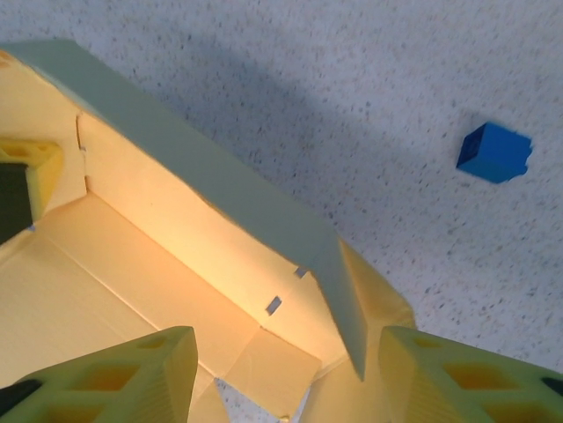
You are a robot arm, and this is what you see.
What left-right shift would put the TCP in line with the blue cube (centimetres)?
16.4 cm right

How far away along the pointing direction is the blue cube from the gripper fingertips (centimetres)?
19.3 cm

